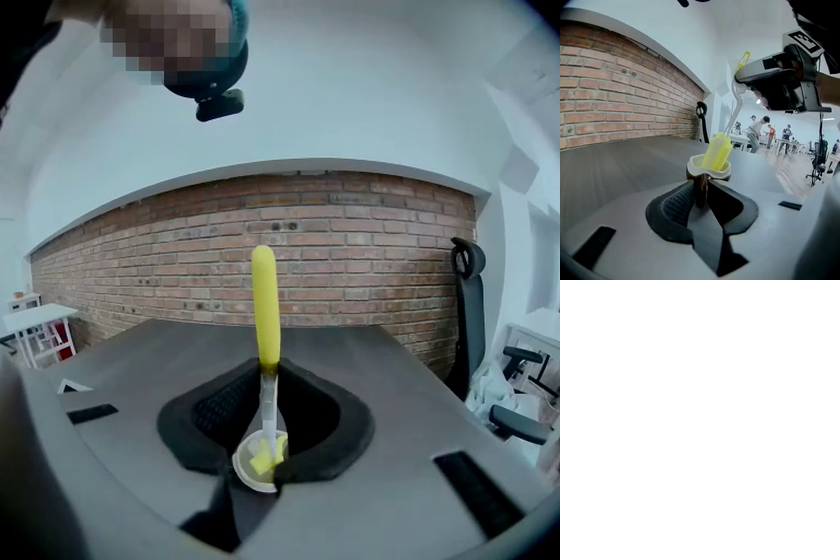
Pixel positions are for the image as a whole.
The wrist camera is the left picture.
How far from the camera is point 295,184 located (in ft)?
2.14

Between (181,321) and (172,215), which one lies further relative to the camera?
(181,321)

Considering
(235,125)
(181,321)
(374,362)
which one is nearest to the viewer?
(374,362)

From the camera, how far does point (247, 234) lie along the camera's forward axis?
0.70m

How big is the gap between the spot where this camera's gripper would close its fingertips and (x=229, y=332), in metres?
0.64

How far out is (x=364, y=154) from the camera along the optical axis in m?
0.48

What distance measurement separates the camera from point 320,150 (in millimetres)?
495

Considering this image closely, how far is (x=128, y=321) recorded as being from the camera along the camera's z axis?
32.38 inches

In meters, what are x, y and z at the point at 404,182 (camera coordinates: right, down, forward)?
(0.585, -0.453, 0.602)

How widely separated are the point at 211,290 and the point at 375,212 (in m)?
0.83

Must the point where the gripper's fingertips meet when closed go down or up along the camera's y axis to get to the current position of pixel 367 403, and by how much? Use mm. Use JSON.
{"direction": "down", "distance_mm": 226}

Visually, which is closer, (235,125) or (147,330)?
(235,125)

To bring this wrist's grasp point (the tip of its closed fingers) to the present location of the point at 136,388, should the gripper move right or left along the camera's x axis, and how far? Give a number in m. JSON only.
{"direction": "left", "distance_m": 0.363}

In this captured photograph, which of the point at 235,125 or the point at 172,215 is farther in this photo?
the point at 172,215

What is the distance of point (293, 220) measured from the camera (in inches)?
26.59

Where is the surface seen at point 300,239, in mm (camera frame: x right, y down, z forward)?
(86, -169, 685)

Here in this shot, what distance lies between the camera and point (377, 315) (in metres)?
0.70

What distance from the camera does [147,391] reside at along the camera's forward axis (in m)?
0.30

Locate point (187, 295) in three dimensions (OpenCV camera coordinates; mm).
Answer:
(-464, 76, 759)

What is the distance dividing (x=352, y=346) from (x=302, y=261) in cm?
38.6

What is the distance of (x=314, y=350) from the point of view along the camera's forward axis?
540 millimetres

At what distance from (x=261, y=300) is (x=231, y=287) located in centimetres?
67.3

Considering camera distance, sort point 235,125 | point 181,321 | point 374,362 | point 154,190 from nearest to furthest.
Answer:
1. point 374,362
2. point 235,125
3. point 154,190
4. point 181,321

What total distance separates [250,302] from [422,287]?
2.721 feet

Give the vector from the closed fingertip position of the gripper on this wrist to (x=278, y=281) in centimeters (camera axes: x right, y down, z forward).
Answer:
(0.5, -4.4, 60.8)

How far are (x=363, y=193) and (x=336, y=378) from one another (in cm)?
71.9

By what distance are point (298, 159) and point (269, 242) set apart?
0.34 meters
